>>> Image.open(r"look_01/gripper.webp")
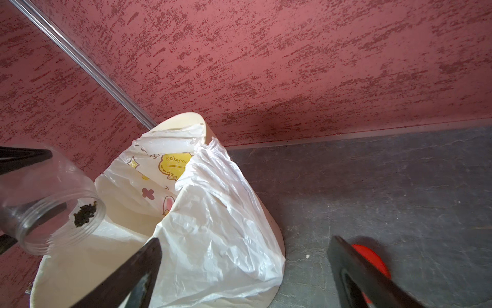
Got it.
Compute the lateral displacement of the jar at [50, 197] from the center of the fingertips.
0.192 m to the left
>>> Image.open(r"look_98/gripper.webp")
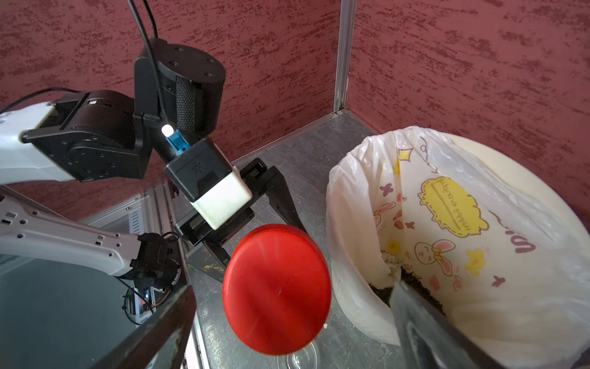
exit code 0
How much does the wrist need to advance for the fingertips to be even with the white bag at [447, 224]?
0.208 m
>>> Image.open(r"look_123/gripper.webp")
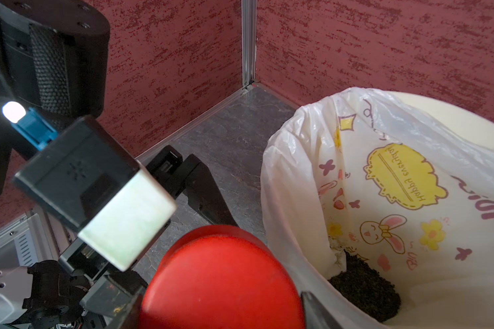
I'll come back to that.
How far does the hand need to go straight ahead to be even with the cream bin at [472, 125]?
0.182 m
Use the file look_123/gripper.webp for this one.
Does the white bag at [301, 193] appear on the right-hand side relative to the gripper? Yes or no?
yes
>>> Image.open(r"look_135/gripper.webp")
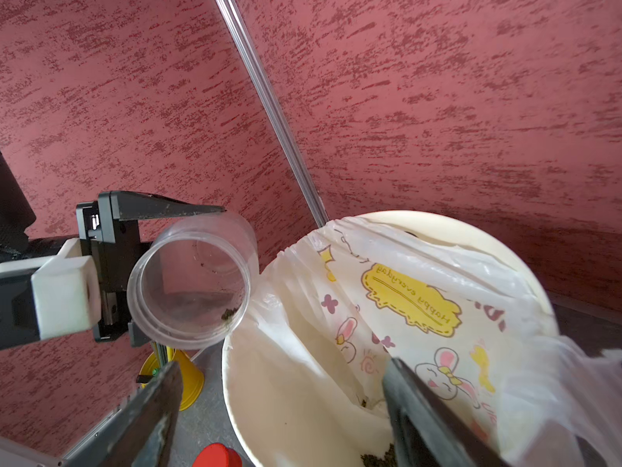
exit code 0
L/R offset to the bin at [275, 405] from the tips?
0.006 m to the left
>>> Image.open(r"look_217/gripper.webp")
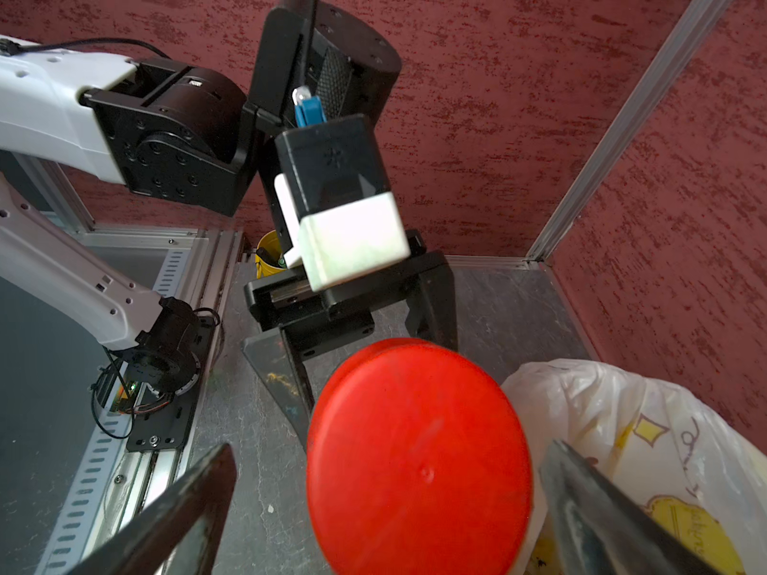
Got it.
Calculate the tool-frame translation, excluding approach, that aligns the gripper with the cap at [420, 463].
0.009 m to the right, 0.012 m up
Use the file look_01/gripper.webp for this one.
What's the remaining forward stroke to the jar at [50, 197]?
0.069 m
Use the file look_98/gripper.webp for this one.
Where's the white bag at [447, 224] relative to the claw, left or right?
right
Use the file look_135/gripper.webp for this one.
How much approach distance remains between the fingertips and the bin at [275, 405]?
0.097 m
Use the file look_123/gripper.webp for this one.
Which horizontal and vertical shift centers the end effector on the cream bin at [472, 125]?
0.274 m to the right, 0.031 m up
